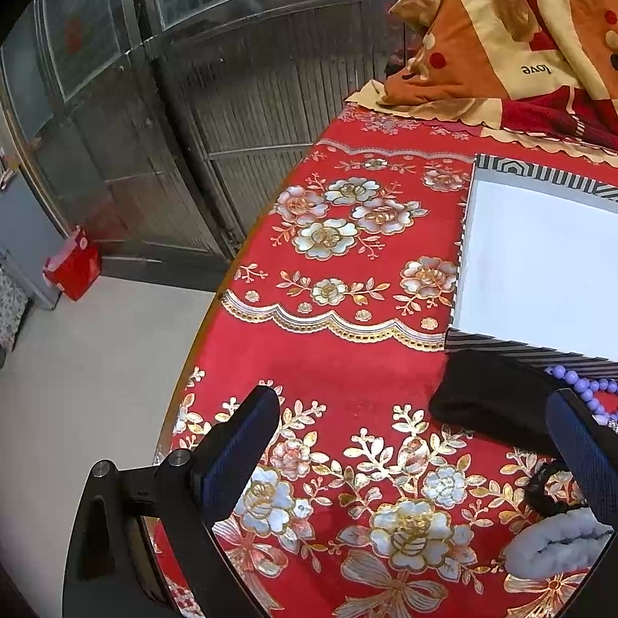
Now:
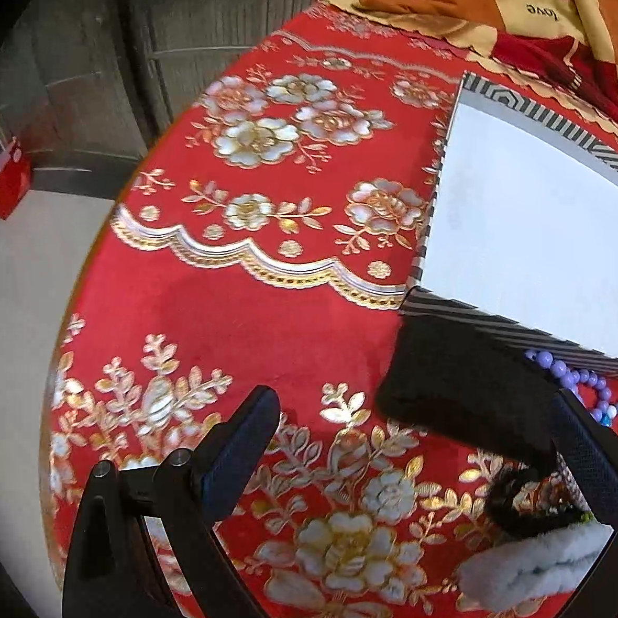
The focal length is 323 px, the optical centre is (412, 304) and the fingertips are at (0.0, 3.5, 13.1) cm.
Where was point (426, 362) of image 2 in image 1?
[462, 379]
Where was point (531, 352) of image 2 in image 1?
[549, 368]
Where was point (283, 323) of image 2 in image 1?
[362, 366]
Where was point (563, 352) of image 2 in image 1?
[575, 364]
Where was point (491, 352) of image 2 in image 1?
[516, 372]
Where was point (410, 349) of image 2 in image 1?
[452, 375]
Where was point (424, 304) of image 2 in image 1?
[458, 340]
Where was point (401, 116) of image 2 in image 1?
[434, 202]
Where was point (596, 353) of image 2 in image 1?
[607, 360]
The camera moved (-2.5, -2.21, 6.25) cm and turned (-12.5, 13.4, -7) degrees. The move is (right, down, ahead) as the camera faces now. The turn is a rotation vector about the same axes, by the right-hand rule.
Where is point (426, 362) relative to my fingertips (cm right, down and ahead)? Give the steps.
In image 1: (462, 379)
Lens distortion: small
Without the rotation = (462, 379) rotated by (12.5, -13.4, 7) degrees = (381, 308)
Parallax in y = 308 - 362 = -54 px
Pixels from centre = 308 - 304 = 4 px
Depth = (focal length * move down - pixels from centre * move ahead) / parallax = (323 * (-2.21) - 4 * 6.25) / (-54) = (-713.83 - 25) / (-54) = -738.83 / (-54) = 13.7 cm
Right of the camera = (x - centre x) * depth / focal length = (426 - 412) * 13.7 / 323 = 0.6 cm
Down from the camera = (y - centre y) * depth / focal length = (362 - 304) * 13.7 / 323 = 2.5 cm
Offset = (right, down, depth) - fingertips = (0.6, 2.5, 13.7) - (0.0, 3.5, 13.1) = (0.6, -1.0, 0.6) cm
If I closed now, would that point be between the fingertips? maybe
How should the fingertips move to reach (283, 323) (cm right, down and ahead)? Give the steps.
In image 1: (362, 366)
Lens distortion: small
Without the rotation = (362, 366) rotated by (12.5, -13.4, 7) degrees = (278, 285)
Parallax in y = 285 - 323 = -38 px
Pixels from centre = 285 - 304 = -19 px
Depth = (focal length * move down - pixels from centre * move ahead) / parallax = (323 * (-2.21) - (-19) * 6.25) / (-38) = (-713.83 - (-118.75)) / (-38) = -595.08 / (-38) = 15.7 cm
Right of the camera: about -6.6 cm
Down from the camera: about 1.0 cm
Offset = (right, down, depth) - fingertips = (-6.6, 1.0, 15.7) - (0.0, 3.5, 13.1) = (-6.6, -2.5, 2.6) cm
If I closed now, would that point be between the fingertips? no
